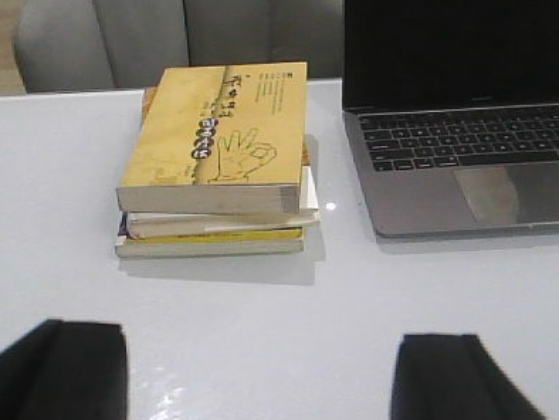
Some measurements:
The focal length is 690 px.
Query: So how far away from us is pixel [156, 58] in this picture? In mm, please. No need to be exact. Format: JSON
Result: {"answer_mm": 1048}
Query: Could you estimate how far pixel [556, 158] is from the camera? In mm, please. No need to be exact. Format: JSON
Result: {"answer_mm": 655}
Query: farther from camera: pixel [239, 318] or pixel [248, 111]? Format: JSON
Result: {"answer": "pixel [248, 111]"}
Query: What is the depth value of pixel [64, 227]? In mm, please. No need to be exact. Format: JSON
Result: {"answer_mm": 601}
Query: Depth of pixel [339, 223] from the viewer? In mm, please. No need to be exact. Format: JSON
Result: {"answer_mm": 598}
